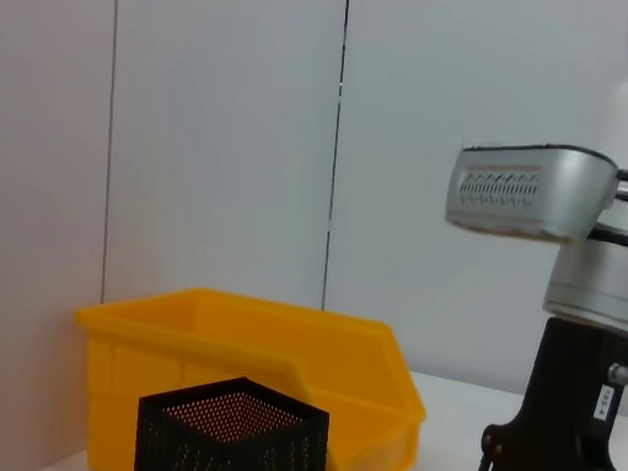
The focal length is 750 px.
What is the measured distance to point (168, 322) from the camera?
60.5cm

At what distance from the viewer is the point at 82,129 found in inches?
21.33

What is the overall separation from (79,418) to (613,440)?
476 millimetres

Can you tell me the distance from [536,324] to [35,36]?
0.598 m

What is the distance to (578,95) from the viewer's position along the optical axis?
81.3 cm

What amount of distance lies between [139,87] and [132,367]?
223mm

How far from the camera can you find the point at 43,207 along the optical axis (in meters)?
0.517

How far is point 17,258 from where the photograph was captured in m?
0.502

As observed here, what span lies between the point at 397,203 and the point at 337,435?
39.0cm

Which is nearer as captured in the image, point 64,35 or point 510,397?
point 64,35

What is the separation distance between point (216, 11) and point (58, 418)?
37.0 centimetres

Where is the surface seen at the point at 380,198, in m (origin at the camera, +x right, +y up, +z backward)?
(0.079, 0.044, -0.894)

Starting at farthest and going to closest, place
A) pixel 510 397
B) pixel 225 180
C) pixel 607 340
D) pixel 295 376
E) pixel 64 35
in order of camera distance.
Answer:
pixel 510 397
pixel 225 180
pixel 64 35
pixel 295 376
pixel 607 340

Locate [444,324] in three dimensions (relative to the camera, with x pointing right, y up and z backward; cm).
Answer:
(15.1, -10.3, -87.7)

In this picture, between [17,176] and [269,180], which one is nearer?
[17,176]

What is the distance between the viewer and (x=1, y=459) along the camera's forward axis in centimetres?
51.1

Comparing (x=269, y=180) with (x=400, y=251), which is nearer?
(x=269, y=180)

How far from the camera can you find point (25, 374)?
0.521 m

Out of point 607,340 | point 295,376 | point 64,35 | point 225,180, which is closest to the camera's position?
point 607,340

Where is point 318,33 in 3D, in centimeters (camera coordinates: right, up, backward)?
(0.5, 22.7, -84.2)

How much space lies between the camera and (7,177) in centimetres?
48.7

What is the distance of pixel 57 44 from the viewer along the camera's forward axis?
1.677ft

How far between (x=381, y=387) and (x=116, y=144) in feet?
0.895
